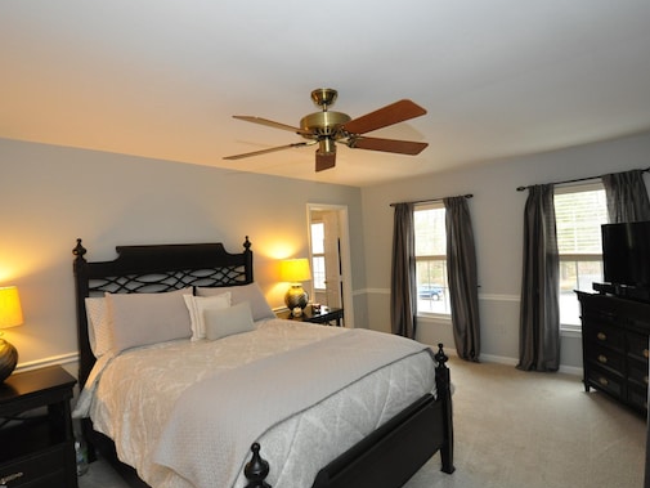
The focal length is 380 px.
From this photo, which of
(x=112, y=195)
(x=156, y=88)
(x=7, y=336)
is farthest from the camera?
(x=112, y=195)

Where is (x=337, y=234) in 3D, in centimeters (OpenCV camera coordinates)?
(20, -14, 573)

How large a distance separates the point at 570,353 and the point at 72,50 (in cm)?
492

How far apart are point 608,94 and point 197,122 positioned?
2.77 meters

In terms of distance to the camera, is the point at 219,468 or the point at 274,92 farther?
the point at 274,92

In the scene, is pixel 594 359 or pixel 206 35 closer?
pixel 206 35

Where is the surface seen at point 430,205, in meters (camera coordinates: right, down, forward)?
(1.43, -0.52, 5.07)

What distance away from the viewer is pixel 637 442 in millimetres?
2686

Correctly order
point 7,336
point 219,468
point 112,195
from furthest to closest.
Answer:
1. point 112,195
2. point 7,336
3. point 219,468

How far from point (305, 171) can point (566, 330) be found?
340 cm

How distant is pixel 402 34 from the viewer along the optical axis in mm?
1643

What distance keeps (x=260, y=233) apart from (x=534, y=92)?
3.04 m

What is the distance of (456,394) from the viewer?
12.3 feet

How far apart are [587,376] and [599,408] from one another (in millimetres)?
413

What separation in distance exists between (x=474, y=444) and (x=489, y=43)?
8.77ft

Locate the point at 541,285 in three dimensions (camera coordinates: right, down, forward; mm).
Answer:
(2348, 444, 4072)

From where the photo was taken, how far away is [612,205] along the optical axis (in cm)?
369

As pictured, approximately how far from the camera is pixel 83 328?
2998mm

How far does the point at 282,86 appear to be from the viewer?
2.09 m

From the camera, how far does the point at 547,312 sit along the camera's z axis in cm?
407

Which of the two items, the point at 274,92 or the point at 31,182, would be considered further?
the point at 31,182

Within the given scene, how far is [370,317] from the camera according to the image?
585 cm

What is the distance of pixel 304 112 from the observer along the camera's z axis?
2482 millimetres
